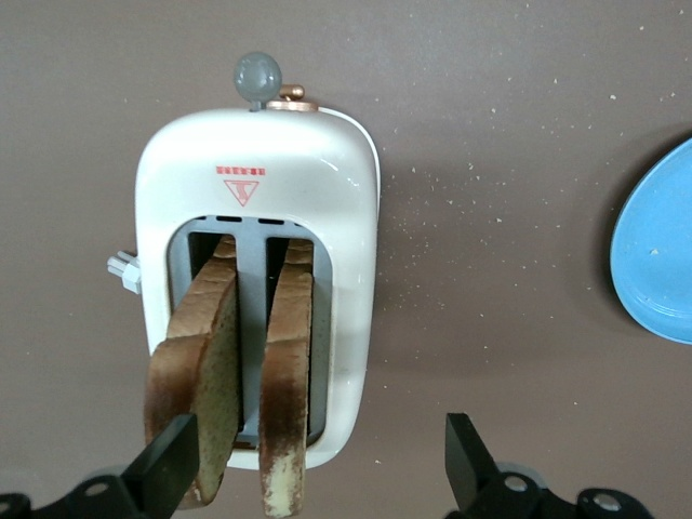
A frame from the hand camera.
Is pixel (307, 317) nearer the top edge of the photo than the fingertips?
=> Yes.
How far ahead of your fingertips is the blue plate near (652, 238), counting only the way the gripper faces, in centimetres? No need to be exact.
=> Something like 20cm.
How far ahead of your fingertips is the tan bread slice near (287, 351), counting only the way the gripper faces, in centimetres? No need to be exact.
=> Something like 1cm.
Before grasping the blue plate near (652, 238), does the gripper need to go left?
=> no
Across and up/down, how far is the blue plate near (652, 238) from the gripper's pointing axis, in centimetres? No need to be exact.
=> The gripper should go 27cm right and 7cm up.
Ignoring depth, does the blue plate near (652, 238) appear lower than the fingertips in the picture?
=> No.
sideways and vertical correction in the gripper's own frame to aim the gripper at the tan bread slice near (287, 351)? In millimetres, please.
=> Move 15mm left and 25mm up.
